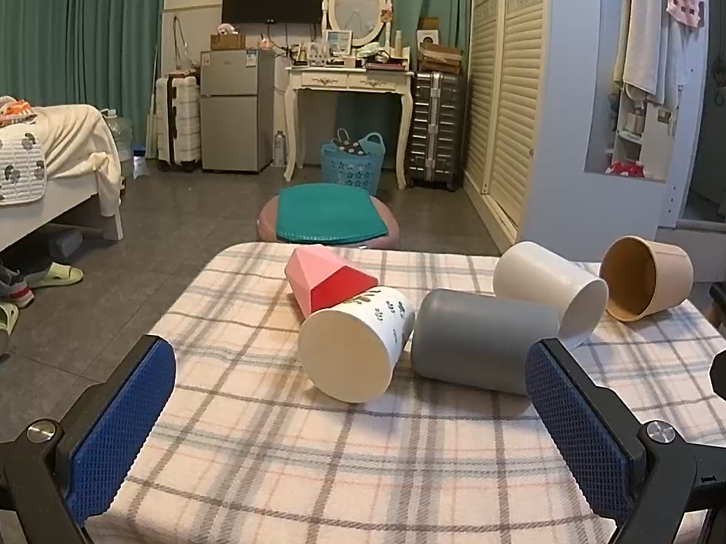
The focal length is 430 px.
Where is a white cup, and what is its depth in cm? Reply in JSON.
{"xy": [350, 344], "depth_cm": 27.3}
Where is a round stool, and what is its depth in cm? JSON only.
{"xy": [265, 224], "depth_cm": 73.0}
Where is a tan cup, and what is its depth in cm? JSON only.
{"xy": [665, 275], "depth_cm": 33.7}
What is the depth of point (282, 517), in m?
0.192
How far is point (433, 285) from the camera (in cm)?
45.2
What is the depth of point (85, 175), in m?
1.400
